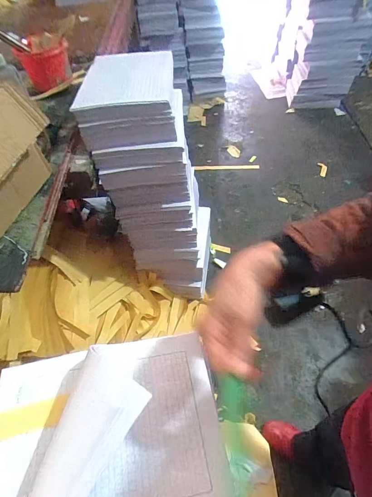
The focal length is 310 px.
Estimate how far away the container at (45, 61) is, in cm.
106.3
